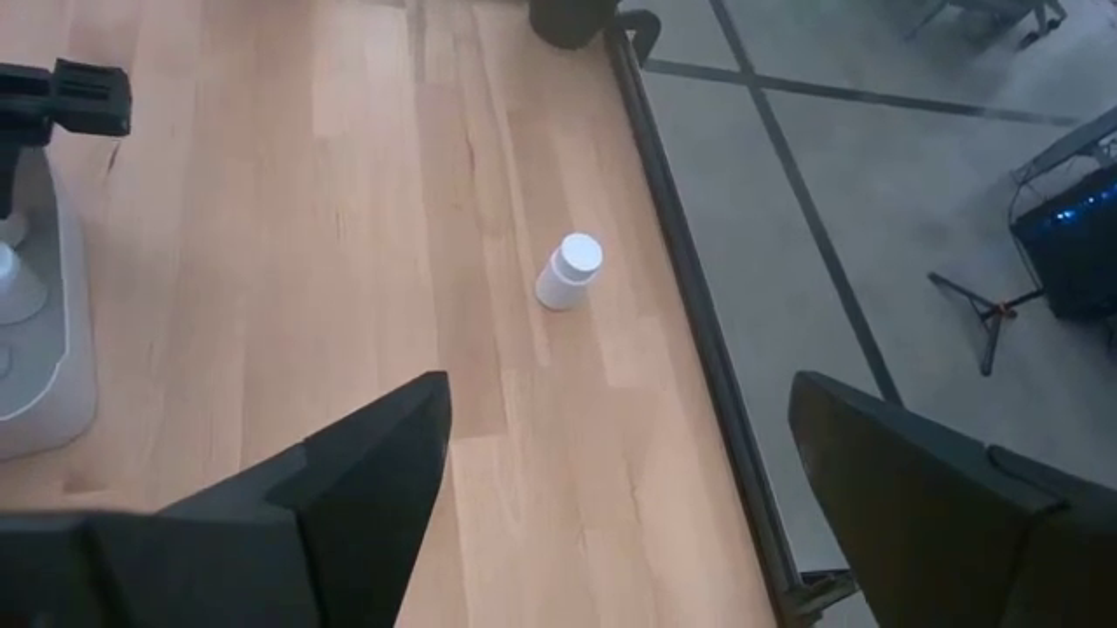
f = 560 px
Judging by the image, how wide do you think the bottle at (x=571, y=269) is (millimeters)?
38
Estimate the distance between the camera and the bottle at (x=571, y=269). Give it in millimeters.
460
